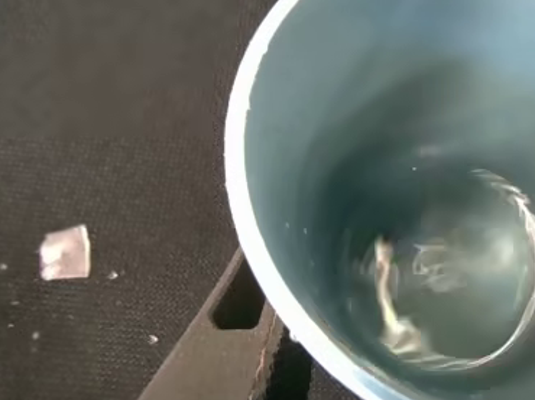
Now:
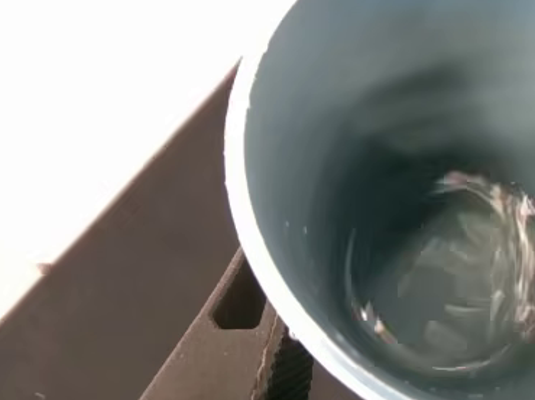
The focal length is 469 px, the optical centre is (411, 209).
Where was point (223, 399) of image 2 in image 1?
on the gripper
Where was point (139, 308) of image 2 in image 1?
out of view
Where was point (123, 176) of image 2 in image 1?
out of view
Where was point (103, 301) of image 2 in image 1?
out of view
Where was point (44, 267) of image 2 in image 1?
out of view
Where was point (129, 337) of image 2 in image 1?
out of view
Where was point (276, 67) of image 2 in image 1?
on the gripper
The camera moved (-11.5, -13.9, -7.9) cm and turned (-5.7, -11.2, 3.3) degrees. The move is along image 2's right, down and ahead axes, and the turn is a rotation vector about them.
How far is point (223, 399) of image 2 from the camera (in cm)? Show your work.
Match in image 1: it moves with the camera, so can't triangulate
Depth ≈ 7.1 cm
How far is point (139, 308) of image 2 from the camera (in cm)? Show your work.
Match in image 1: out of view, so can't triangulate
Depth ≈ 29.0 cm
